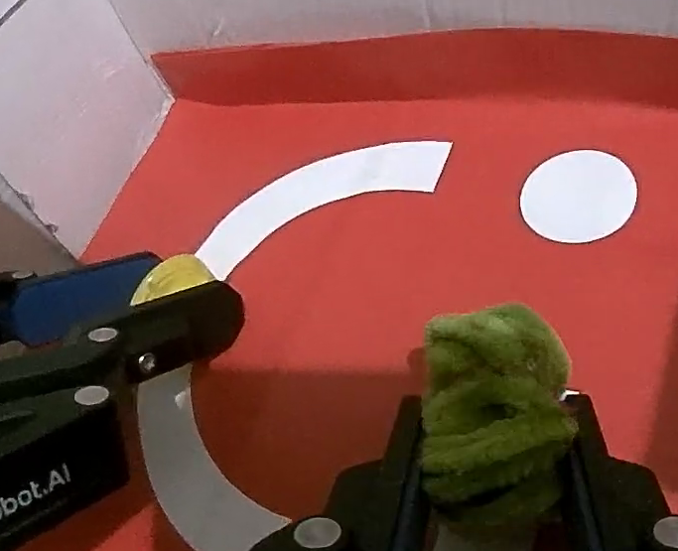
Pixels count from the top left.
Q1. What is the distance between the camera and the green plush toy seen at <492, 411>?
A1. I'd say 102 mm.

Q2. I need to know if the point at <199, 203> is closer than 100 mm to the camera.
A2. No.

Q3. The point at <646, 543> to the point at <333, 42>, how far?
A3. I'd say 189 mm.

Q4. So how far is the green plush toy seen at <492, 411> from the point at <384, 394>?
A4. Somewhere around 52 mm.

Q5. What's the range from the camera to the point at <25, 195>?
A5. Looks like 225 mm.

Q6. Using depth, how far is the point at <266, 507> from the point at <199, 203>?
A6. Looks like 122 mm.

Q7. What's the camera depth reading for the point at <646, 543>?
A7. I'd say 69 mm.

